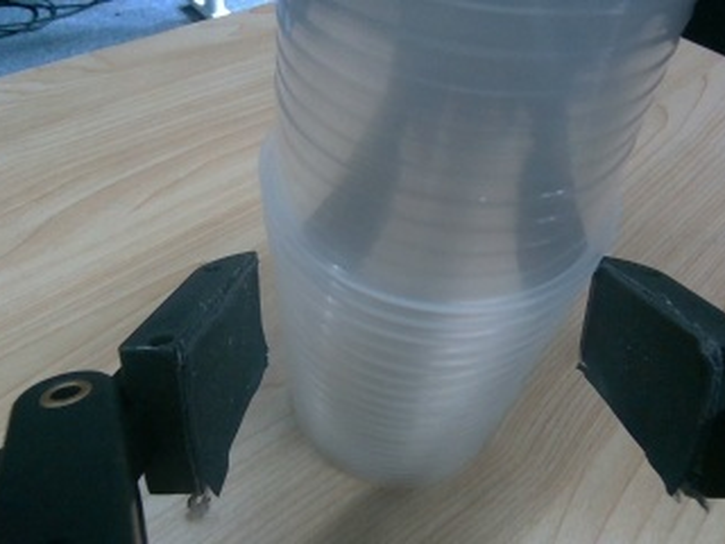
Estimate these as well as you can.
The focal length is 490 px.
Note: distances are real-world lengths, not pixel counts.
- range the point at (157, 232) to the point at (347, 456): 13 centimetres
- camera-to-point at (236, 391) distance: 9 centimetres
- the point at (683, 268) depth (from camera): 22 centimetres
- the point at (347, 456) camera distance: 15 centimetres
